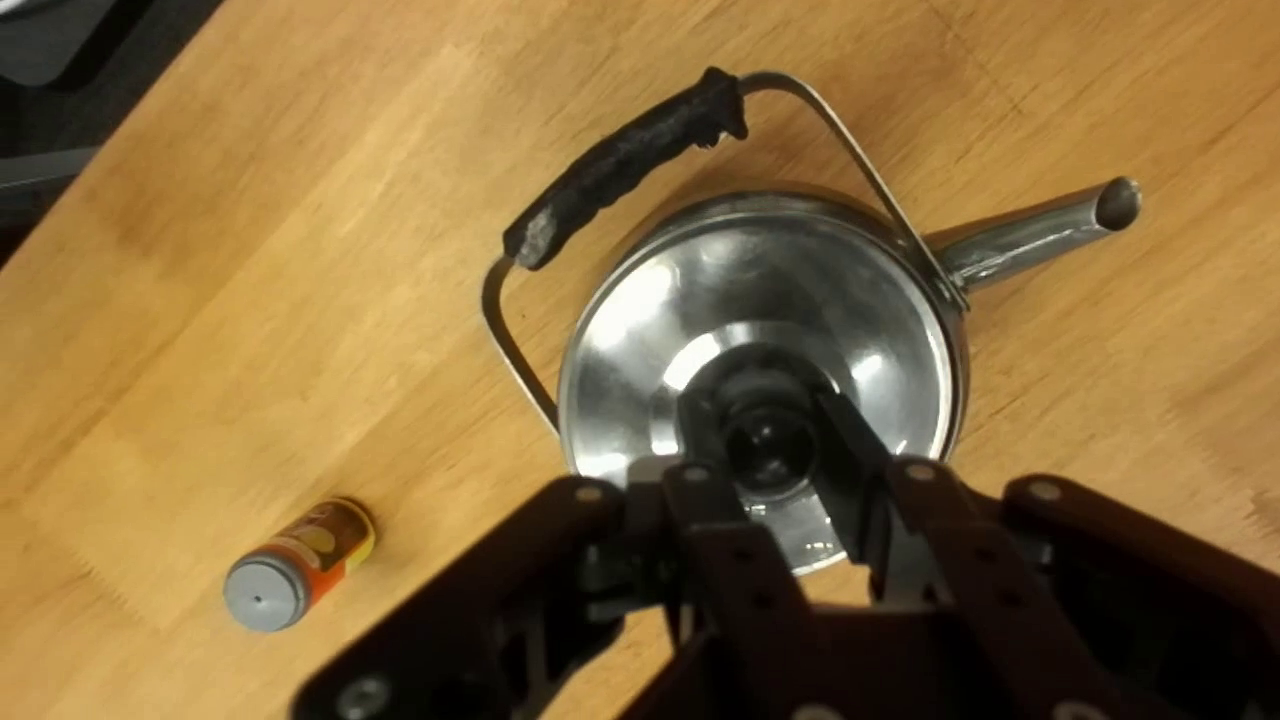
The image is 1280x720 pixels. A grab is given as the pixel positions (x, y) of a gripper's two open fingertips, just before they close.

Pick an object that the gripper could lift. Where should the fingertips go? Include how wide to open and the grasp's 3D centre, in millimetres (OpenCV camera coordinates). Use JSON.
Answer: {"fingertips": [[266, 502], [359, 603]], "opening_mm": 49, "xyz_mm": [-120, 69, 267]}

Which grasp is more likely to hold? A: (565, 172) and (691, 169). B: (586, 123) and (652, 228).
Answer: B

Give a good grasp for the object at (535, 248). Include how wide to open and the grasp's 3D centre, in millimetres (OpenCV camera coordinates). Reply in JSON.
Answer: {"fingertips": [[592, 116], [662, 224]], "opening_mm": 38, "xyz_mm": [-4, -58, 220]}

